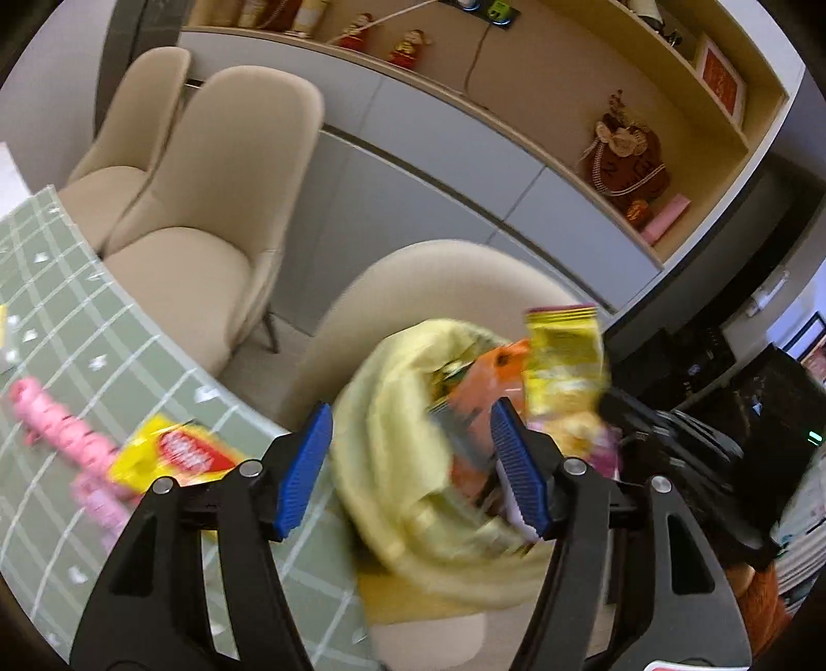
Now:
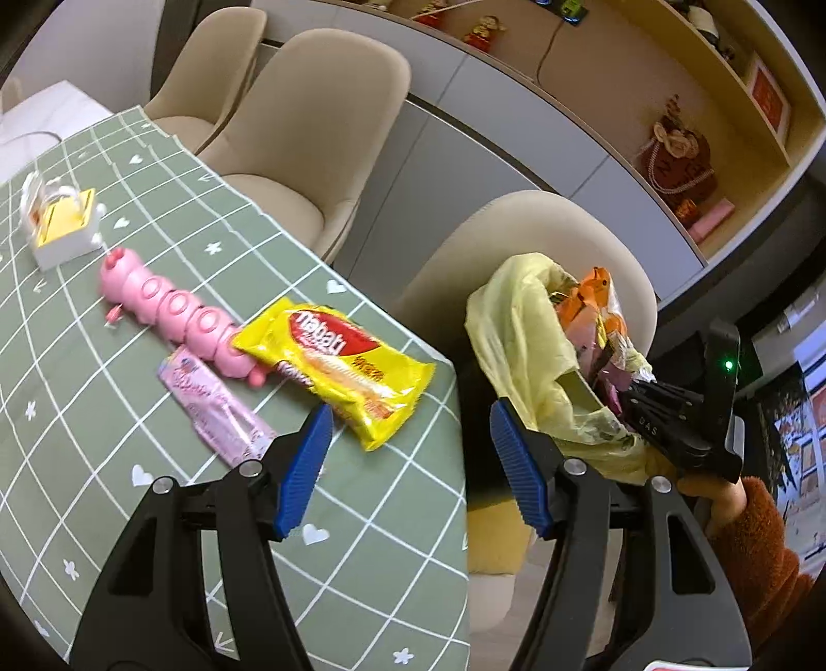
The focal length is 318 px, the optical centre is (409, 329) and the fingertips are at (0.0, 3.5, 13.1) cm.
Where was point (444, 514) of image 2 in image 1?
[331, 613]
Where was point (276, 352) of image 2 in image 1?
[145, 479]
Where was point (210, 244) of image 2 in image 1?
[96, 358]
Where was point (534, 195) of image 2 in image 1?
[429, 248]
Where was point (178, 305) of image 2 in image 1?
[68, 435]
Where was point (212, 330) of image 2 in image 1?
[95, 460]
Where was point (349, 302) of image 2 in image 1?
[216, 411]
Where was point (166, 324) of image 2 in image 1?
[65, 452]
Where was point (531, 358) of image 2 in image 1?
[393, 474]
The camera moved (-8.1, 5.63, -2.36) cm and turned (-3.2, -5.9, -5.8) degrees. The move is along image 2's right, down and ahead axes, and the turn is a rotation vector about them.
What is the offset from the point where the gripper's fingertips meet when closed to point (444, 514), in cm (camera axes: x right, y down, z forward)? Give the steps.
Match in image 1: (331, 613)
Lens distortion: too large to triangulate
Estimated depth ≈ 18.7 cm
Right of the camera ≈ 2.4 cm
Down from the camera ≈ 12.5 cm
From the fingertips = (right, down, depth) - fingertips = (2.4, 12.5, 18.7) - (0.0, 3.5, 13.1) = (2.4, 9.0, 5.6) cm
Between the fingers? no
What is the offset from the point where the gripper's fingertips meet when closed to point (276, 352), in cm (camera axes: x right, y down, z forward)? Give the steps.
Match in image 1: (145, 479)
Lens distortion: too large to triangulate
Estimated depth ≈ 17.1 cm
Right of the camera ≈ -7.7 cm
Down from the camera ≈ 1.3 cm
From the fingertips = (right, down, depth) - fingertips = (-7.7, 1.3, 17.1) - (0.0, 3.5, 13.1) = (-7.7, -2.2, 4.0) cm
Between the fingers? no
